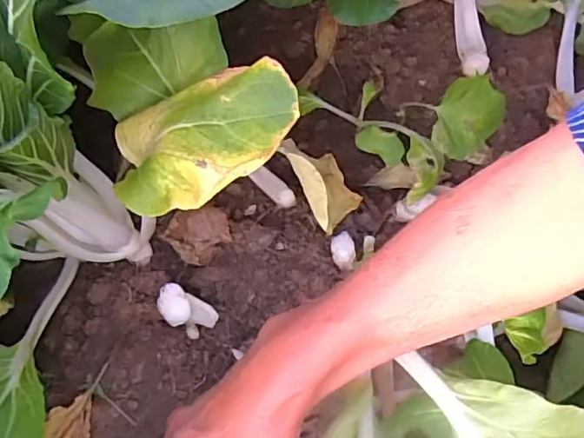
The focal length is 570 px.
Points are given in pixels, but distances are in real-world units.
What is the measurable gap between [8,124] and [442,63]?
1.187ft

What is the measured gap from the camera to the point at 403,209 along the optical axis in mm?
424

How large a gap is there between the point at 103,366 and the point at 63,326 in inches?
1.70

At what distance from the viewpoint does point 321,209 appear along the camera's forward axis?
16.23 inches

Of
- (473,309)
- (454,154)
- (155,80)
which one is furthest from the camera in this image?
(454,154)

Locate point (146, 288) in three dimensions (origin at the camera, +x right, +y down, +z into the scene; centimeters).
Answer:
(-10.7, 5.2, 42.2)

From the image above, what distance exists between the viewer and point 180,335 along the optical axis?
410 millimetres

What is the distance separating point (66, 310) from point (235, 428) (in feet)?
0.630

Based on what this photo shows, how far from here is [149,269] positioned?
0.428 m

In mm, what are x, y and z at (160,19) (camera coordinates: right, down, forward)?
(-54, -82, 234)

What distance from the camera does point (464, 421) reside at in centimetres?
29.7

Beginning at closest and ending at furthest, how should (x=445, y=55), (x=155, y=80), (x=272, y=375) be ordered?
(x=272, y=375) → (x=155, y=80) → (x=445, y=55)

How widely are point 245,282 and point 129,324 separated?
0.088 m

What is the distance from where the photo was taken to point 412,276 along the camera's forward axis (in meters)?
0.247

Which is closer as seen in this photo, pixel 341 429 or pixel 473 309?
pixel 473 309

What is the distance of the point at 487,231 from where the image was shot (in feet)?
0.757

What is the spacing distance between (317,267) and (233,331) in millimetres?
78

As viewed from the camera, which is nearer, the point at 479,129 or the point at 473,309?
the point at 473,309

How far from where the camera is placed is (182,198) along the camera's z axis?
31.1 centimetres

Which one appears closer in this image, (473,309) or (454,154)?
(473,309)

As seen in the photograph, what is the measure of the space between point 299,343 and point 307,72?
1.014 ft

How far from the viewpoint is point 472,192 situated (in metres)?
0.239

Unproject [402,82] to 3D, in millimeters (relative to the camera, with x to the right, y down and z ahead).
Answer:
(97, -120, 501)
